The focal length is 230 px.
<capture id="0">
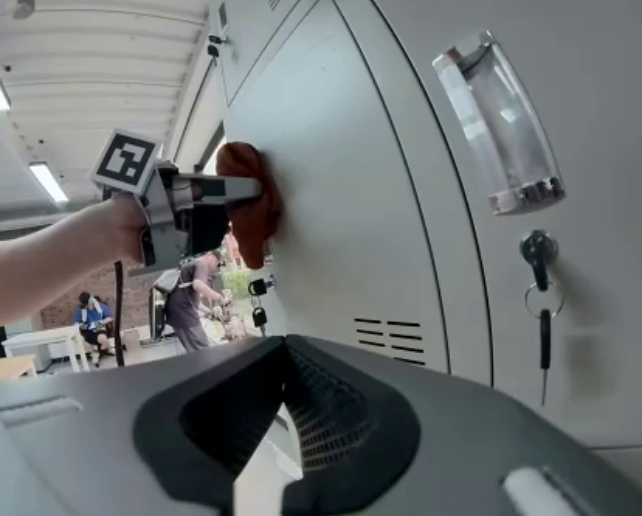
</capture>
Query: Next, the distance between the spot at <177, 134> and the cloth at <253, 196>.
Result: 289.5 cm
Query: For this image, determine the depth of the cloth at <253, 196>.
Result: 26.1 cm
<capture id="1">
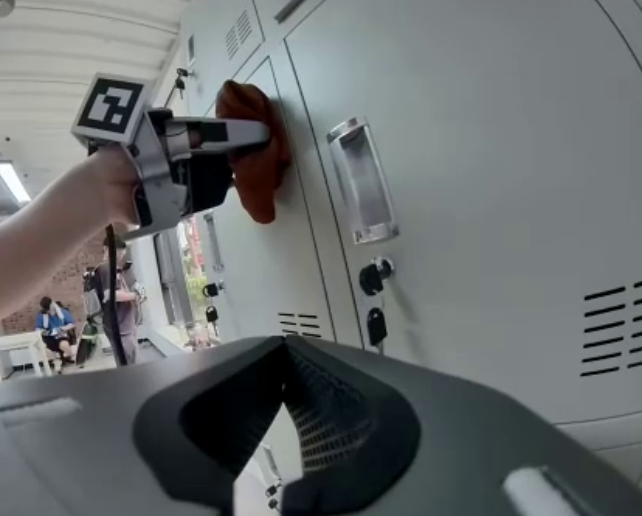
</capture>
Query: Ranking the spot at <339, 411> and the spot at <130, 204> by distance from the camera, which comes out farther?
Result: The spot at <130, 204>
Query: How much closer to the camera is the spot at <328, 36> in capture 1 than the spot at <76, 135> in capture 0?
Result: 144.4 cm
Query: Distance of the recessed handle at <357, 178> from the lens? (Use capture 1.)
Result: 18.9 cm
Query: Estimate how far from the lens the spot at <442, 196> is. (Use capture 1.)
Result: 15.2 cm
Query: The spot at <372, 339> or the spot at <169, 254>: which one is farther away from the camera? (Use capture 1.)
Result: The spot at <169, 254>
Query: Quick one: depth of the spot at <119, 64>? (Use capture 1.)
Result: 112.0 cm
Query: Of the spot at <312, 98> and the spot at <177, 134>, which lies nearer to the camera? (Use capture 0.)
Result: The spot at <312, 98>
